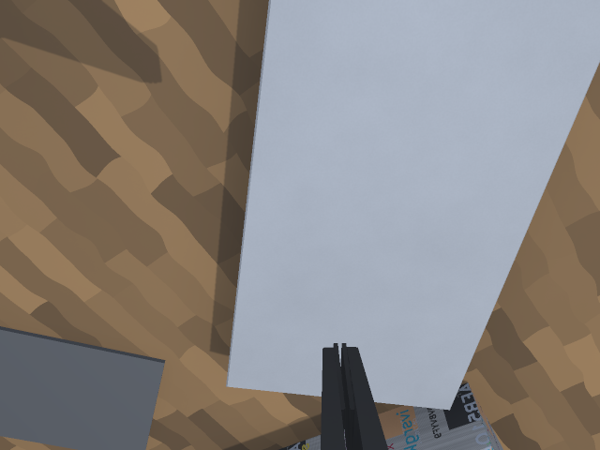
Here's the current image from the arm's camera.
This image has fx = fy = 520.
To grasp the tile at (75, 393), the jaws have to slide left.
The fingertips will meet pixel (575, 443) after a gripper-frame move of 0.176 m to the right, 0.206 m down and 0.137 m forward.
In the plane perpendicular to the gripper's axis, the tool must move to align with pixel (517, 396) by 0.128 m to the right and 0.161 m down.
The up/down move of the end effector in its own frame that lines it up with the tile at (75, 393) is 0.155 m down.
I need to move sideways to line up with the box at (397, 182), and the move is 0.034 m to the right.
